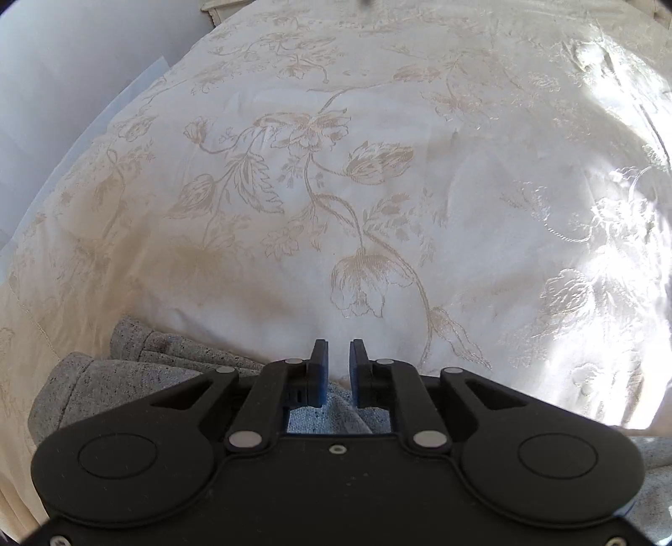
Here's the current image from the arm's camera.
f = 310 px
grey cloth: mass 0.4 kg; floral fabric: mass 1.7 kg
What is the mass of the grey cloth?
0.4 kg

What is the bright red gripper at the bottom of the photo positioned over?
The gripper is black, not bright red, and it is positioned over a grey cloth.

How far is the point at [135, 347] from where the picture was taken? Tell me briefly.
Close to 19.9 cm.

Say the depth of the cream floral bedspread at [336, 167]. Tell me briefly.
I'd estimate 26.4 cm.

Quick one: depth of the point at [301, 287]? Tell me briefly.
Somewhere near 22.1 cm.

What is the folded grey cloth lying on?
On the cream floral fabric

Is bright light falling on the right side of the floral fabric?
Yes, bright light falls on the right side of the fabric.

